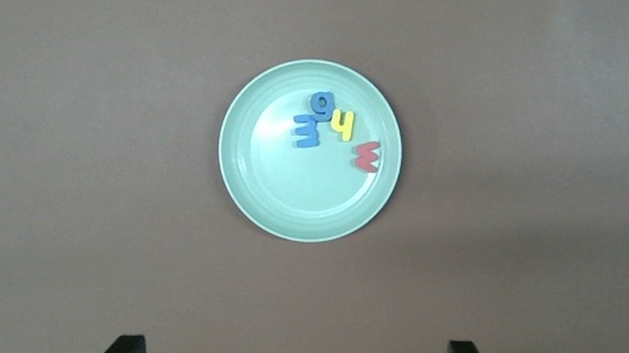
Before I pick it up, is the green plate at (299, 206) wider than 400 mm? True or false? false
